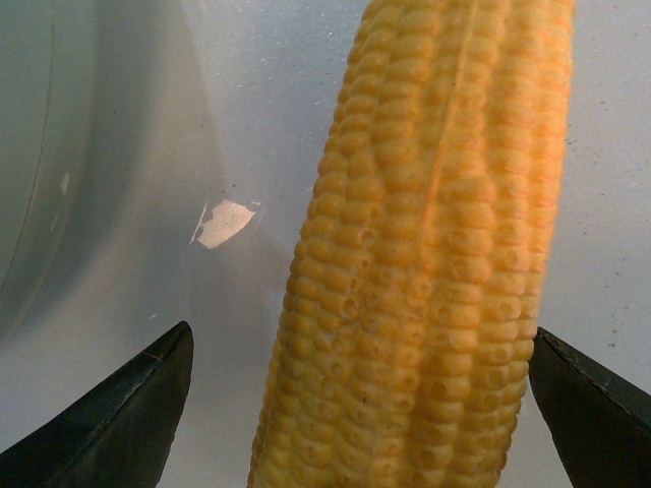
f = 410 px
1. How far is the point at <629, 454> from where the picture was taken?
6.8 centimetres.
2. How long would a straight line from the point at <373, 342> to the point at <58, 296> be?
10.8 centimetres.
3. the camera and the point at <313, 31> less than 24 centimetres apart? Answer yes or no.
Yes.
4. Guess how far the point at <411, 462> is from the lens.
6.7 centimetres.
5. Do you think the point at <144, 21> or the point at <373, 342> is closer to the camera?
The point at <373, 342>.
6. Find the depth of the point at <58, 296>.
12.5 centimetres.
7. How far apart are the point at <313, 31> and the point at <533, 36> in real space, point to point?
6.1 centimetres.
